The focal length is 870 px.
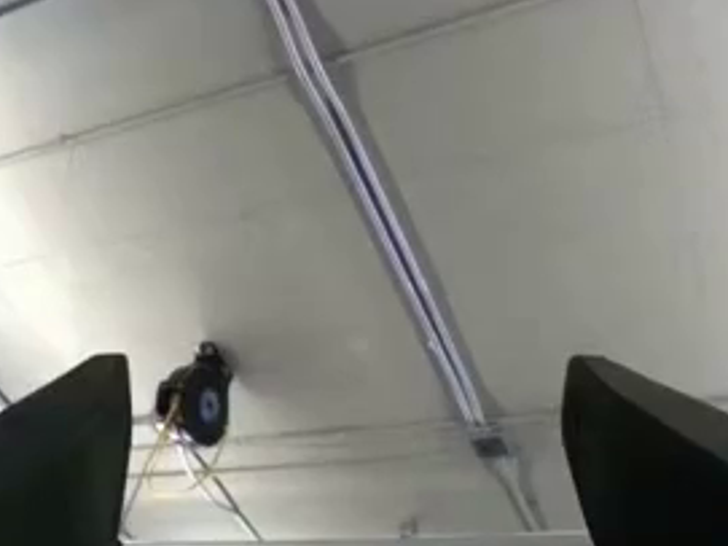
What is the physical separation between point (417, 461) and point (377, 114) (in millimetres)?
1336

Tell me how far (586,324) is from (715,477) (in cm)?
245.3

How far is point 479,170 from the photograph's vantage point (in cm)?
222.0

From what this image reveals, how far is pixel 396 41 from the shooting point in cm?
204.6

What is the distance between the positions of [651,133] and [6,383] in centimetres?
241.3

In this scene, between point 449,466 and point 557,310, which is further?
point 449,466

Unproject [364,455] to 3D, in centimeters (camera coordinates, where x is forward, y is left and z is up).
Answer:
(299.2, 0.8, -62.0)

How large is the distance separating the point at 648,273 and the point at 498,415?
69.8 centimetres

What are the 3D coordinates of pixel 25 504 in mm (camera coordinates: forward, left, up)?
(70, 28, -19)

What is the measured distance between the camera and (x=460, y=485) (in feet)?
9.98

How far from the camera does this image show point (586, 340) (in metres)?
2.50

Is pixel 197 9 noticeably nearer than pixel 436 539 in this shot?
Yes

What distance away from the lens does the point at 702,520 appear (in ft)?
0.28

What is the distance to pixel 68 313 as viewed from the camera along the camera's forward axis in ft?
9.46

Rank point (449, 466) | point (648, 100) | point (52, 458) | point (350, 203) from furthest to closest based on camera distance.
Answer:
1. point (449, 466)
2. point (350, 203)
3. point (648, 100)
4. point (52, 458)

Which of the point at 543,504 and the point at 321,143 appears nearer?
the point at 321,143

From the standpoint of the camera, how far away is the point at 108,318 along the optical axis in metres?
2.85

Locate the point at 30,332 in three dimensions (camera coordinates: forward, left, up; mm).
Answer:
(2980, 1177, -208)

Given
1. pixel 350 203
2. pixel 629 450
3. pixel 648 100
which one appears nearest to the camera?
pixel 629 450

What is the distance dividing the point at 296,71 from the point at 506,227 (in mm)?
679

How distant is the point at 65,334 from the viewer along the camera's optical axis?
116.36 inches

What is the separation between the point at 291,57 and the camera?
2.11 meters

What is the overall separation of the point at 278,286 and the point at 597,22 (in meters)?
1.19
